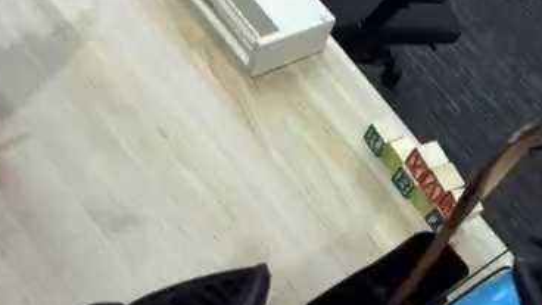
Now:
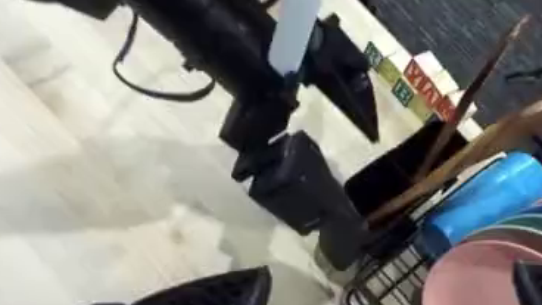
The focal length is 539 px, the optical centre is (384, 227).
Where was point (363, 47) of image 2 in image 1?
[363, 130]
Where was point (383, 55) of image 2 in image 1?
[385, 140]
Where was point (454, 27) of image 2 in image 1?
[480, 96]
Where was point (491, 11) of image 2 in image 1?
[519, 82]
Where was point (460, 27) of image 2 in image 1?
[486, 96]
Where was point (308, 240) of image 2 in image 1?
out of view
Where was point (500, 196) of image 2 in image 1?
out of view
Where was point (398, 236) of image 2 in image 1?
out of view
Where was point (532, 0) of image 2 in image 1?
out of view
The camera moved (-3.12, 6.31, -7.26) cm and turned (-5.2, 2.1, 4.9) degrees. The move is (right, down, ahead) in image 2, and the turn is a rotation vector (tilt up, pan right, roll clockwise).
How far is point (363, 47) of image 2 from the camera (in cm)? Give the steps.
Same point in image 1: (363, 130)
Lens distortion: small
Corrected for the turn = (363, 130) rotated by (5.2, -2.1, -4.9) degrees = (332, 81)
Parallax in y = 81 − 47 = 34 px
Pixels from centre = 81 − 227 = -146 px
Depth = (focal length × move down − pixels from centre × move ahead) ÷ parallax = (539 × 6.31 − (-146) × (-7.26)) ÷ 34 = (3401.09 − 1059.96) ÷ 34 = 2341.13 ÷ 34 = 68.9 cm
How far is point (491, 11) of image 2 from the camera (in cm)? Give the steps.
Same point in image 1: (519, 82)
Lens distortion: small
Corrected for the turn = (519, 82) rotated by (5.2, -2.1, -4.9) degrees = (487, 19)
Parallax in y = 19 − 11 = 8 px, too small to triangulate
Depth ≈ 230.6 cm
